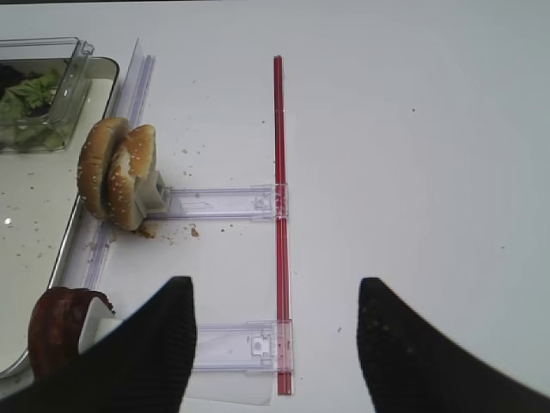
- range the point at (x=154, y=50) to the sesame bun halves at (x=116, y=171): 270 mm
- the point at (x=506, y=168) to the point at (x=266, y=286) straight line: 260 mm
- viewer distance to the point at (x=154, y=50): 530 mm
